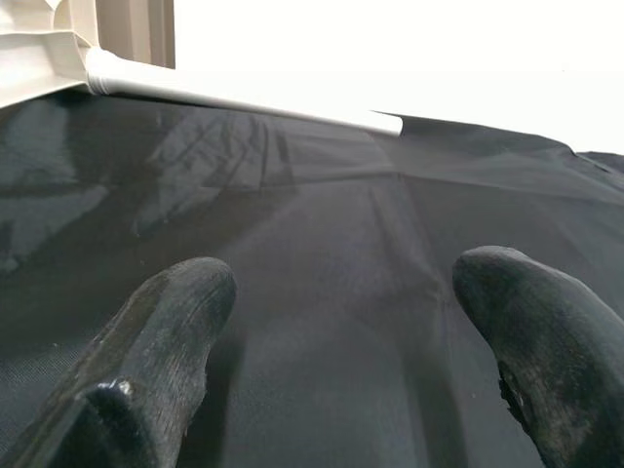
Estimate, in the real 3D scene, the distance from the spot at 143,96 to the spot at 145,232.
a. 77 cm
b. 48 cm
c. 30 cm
c.
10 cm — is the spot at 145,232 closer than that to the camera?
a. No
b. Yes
a.
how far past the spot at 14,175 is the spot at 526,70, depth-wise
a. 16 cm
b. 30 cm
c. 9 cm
b.
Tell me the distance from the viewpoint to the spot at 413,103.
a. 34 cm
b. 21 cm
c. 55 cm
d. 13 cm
c.
